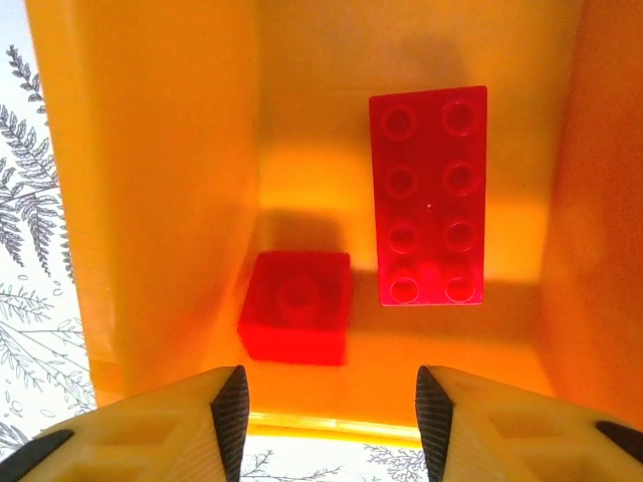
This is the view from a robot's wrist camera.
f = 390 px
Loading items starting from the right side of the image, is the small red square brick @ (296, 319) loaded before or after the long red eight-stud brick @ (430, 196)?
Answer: after
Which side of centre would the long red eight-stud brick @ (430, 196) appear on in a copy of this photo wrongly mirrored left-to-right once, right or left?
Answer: left
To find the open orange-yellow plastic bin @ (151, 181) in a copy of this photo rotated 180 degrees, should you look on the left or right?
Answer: right
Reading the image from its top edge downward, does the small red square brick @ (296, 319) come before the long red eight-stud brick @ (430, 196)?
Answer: no
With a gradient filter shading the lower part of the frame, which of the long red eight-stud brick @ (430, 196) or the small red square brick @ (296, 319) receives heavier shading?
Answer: the small red square brick
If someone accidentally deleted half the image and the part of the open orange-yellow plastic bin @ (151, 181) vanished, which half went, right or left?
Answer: left
